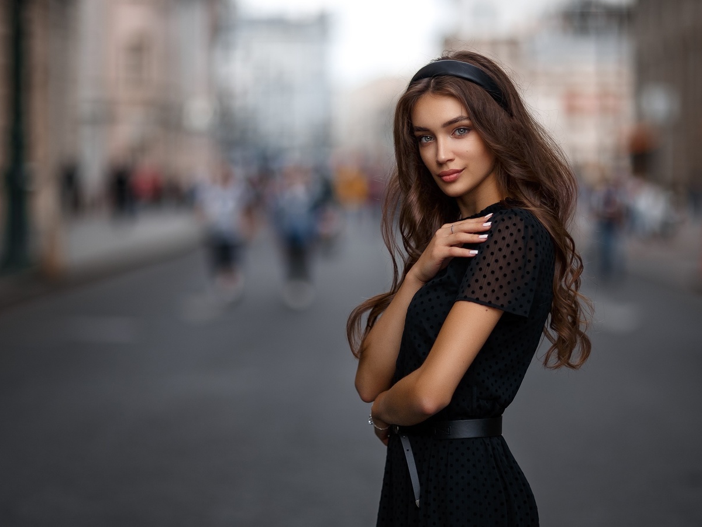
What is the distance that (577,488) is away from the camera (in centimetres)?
580

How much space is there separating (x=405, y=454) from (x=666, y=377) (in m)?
7.32

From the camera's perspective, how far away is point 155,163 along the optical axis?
6099cm

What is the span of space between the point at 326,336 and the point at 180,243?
17362 mm

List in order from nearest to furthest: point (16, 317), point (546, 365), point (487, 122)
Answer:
point (487, 122) → point (546, 365) → point (16, 317)

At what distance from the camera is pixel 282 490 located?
578cm

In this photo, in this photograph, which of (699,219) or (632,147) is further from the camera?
(632,147)

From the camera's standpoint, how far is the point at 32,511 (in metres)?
5.41

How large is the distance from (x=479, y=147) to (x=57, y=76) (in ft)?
115

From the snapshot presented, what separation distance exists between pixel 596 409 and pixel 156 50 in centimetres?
5710

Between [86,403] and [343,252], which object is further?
[343,252]

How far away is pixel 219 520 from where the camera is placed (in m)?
5.25

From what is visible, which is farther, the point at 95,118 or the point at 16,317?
the point at 95,118

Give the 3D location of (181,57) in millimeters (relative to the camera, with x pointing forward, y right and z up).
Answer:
(74220, -10801, 13074)

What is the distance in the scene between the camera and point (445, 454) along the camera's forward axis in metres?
2.44

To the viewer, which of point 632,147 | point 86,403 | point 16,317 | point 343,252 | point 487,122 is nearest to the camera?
point 487,122

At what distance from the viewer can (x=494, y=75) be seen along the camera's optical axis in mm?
2426

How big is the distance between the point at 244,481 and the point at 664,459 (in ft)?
7.67

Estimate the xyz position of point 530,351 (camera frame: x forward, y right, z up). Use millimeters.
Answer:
(2440, 378, -185)

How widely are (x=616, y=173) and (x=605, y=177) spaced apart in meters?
2.67

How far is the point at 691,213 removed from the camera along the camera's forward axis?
157 feet

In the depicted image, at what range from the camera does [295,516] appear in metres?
5.29

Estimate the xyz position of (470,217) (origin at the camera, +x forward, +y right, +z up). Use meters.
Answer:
(2.43, 0.25, 0.10)
